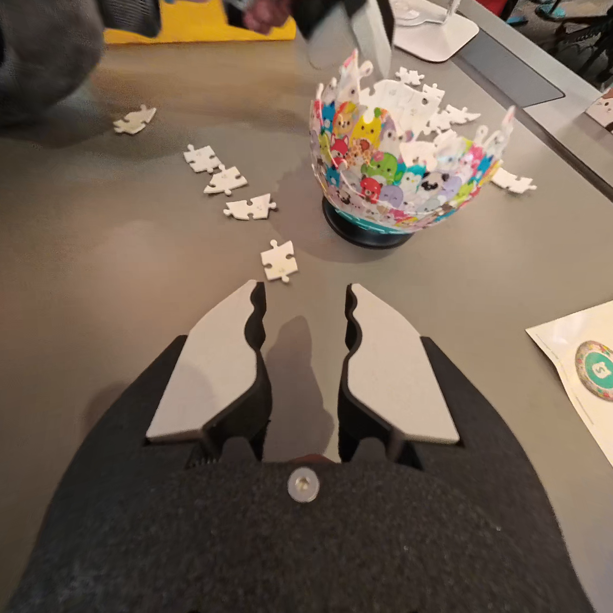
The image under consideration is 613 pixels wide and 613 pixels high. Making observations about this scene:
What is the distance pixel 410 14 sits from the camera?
1.279 feet

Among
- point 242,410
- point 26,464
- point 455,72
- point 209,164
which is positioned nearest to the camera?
point 242,410

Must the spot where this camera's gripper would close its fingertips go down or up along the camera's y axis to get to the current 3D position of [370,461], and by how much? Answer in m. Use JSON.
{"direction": "down", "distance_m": 0.044}

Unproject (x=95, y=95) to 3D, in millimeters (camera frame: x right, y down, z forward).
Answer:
(-220, -220, 269)

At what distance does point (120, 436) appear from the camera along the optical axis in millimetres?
60

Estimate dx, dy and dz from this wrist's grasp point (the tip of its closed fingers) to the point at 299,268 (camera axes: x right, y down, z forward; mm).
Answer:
(-5, -21, 68)

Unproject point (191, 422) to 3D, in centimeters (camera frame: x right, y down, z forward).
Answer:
(-2.8, 2.9, 6.3)

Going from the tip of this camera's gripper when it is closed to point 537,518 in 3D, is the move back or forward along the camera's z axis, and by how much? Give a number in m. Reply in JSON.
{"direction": "back", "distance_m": 0.095}

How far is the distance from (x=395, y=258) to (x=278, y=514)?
212 mm

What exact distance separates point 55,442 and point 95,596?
6.46 inches

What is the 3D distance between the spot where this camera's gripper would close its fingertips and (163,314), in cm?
11.2

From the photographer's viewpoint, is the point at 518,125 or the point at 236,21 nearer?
the point at 236,21

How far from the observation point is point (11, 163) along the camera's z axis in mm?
224

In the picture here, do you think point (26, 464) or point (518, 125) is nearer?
point (26, 464)

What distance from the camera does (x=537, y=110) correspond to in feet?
1.106

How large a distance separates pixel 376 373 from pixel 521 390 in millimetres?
179

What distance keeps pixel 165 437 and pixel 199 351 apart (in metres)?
0.029

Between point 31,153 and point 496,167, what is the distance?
37.1 centimetres

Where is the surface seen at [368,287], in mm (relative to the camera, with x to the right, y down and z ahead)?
(51, -16, 210)

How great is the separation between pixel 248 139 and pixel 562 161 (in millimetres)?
359

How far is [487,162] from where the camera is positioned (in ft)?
0.460

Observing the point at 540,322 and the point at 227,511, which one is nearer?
the point at 227,511

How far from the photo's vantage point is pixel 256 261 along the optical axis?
209 mm

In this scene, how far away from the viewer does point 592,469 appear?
17.0cm

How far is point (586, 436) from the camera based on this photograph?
178 millimetres

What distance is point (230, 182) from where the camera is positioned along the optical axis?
237mm

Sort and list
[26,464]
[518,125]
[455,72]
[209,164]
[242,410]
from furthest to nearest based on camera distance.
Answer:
[455,72]
[518,125]
[209,164]
[26,464]
[242,410]
